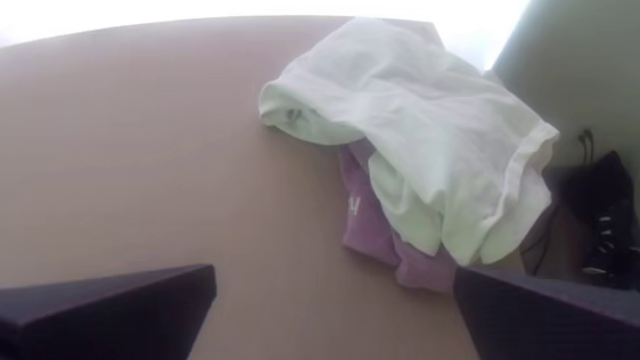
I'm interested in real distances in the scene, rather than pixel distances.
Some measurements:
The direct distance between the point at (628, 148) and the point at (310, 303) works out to 159.5 cm.
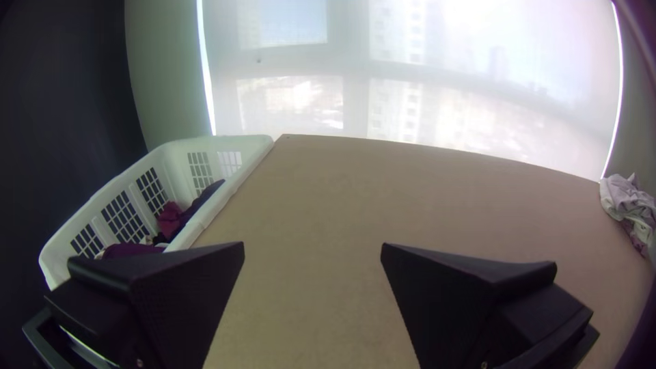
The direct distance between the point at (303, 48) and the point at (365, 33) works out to 20.1 cm.
